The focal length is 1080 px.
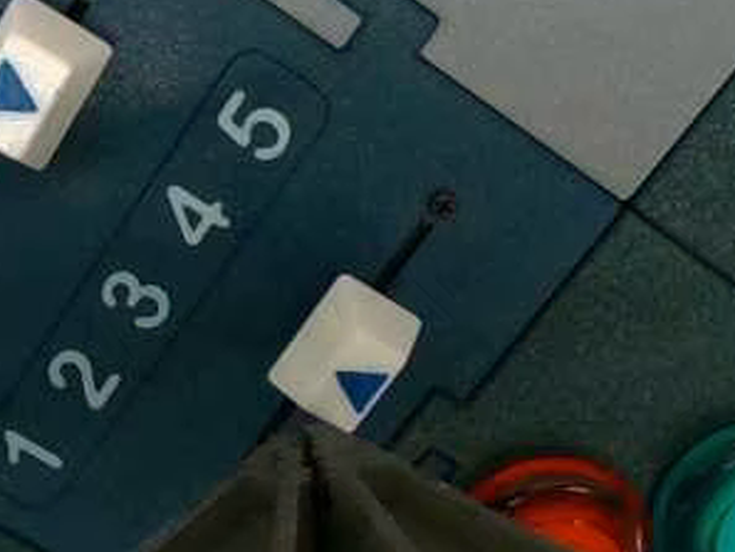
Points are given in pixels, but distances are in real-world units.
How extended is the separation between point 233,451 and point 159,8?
0.216 ft

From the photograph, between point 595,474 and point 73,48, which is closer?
point 73,48

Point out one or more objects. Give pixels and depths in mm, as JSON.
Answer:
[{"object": "twin white slider", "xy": [30, 80], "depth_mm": 124}, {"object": "bottom slider", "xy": [342, 352], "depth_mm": 143}]

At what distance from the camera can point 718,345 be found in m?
0.165

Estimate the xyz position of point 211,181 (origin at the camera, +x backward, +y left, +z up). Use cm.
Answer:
(-14.6, 2.2, 1.3)

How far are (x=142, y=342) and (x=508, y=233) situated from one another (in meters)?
0.054

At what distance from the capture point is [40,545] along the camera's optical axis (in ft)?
0.532

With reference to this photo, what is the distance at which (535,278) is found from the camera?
0.516 feet

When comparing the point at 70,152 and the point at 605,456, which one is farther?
the point at 605,456

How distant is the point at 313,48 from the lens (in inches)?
5.60

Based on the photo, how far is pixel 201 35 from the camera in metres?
0.140

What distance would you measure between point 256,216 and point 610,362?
0.057 meters

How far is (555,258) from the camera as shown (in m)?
0.157

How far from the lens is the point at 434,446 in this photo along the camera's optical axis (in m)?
0.165

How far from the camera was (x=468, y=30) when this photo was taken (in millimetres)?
145

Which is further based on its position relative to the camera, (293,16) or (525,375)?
(525,375)

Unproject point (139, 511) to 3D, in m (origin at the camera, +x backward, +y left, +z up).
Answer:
(-0.162, 0.035, -0.036)

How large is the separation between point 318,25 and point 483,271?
0.042 m
